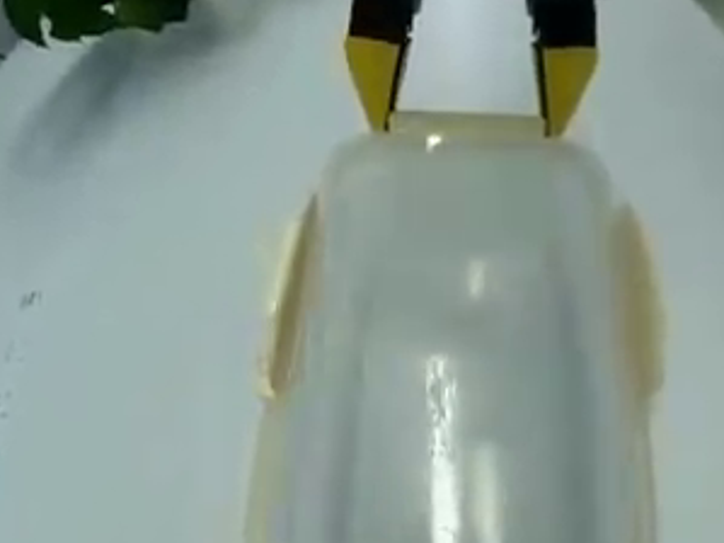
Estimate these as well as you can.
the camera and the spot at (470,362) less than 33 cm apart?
yes
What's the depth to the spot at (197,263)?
Around 30.3 cm.
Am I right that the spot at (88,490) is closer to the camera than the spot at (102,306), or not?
yes
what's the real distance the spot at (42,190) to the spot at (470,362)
Roughly 43.2 cm.
